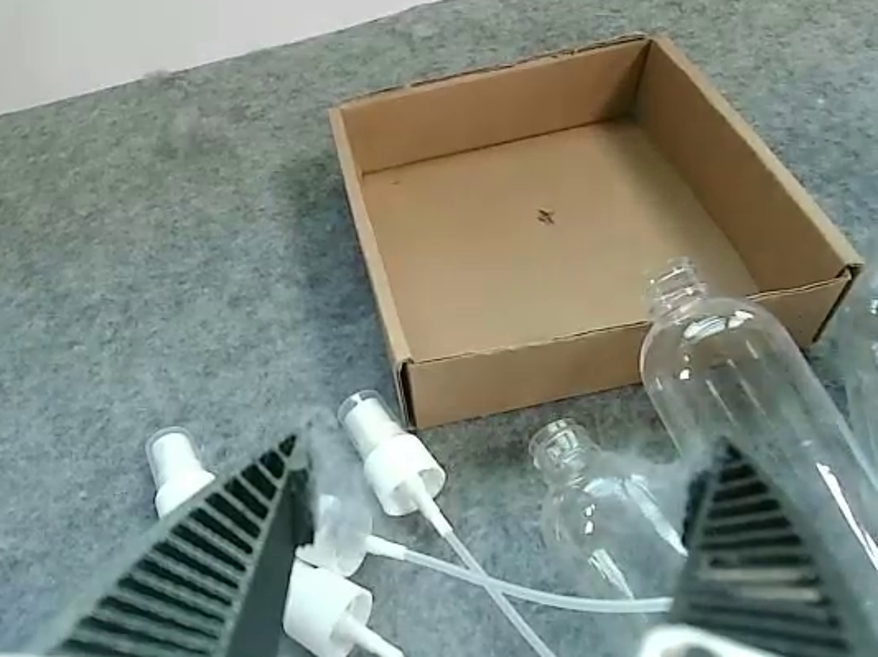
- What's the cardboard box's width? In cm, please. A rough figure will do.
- 15 cm.
